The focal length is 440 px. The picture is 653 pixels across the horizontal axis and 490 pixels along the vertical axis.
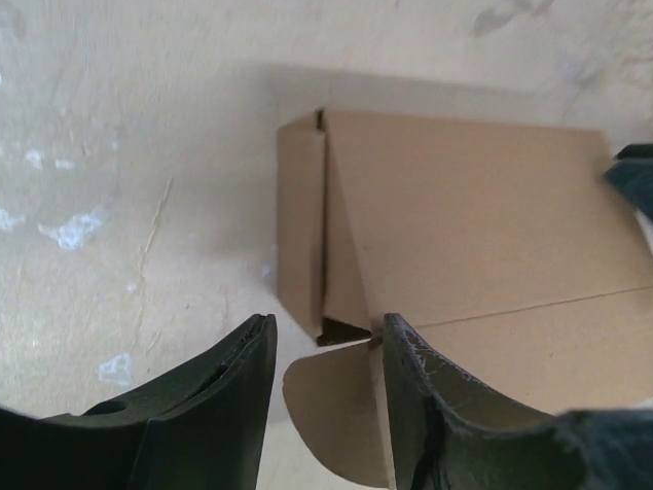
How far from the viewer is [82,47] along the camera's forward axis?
0.182 m

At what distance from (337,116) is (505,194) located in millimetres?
82

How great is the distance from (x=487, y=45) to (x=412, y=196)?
0.477ft

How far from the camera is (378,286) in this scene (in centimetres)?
15.8

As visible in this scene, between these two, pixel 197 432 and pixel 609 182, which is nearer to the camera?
pixel 197 432

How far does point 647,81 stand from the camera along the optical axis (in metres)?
0.324

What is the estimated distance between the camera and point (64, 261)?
19.7 cm

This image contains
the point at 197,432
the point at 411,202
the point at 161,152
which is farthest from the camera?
the point at 161,152

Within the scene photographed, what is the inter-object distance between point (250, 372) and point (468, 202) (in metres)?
0.119

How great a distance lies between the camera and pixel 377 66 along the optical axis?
0.768 feet

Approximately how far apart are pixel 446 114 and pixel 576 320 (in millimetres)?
137

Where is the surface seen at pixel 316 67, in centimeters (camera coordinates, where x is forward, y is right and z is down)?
(22.2, -0.5, -8.9)

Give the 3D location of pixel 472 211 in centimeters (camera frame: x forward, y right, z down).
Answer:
(18.2, 6.1, -1.4)

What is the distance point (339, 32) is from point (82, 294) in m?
0.174

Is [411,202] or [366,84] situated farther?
[366,84]

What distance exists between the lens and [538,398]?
0.550ft

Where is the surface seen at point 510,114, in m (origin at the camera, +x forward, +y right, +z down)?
(0.278, 0.119, -0.084)

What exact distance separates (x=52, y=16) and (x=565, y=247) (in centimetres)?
23.3

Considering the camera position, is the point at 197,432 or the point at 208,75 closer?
the point at 197,432

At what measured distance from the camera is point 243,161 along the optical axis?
21.8 cm

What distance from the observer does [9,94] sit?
0.580ft

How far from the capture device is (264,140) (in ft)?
0.720

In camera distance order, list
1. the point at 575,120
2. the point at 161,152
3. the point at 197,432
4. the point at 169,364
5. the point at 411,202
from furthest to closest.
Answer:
the point at 575,120 > the point at 169,364 > the point at 161,152 > the point at 411,202 > the point at 197,432
